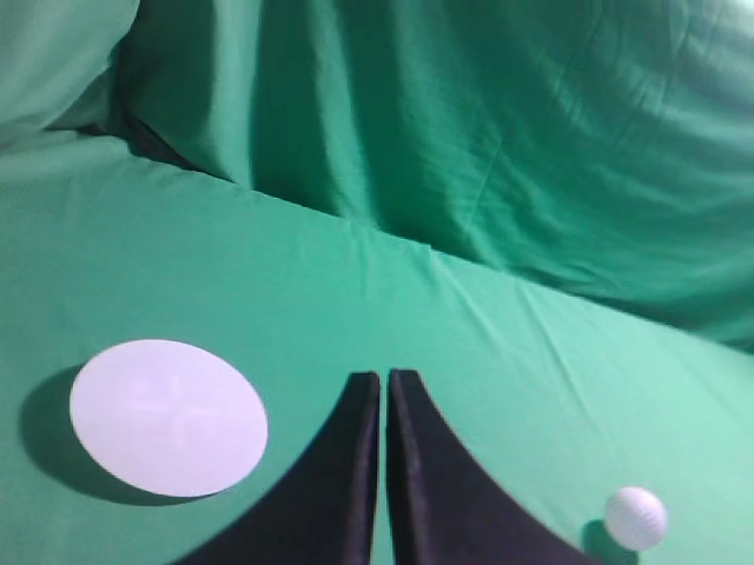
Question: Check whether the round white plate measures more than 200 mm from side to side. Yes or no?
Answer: No

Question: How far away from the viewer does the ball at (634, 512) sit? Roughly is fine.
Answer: About 391 mm

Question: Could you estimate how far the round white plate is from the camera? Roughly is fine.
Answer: About 348 mm

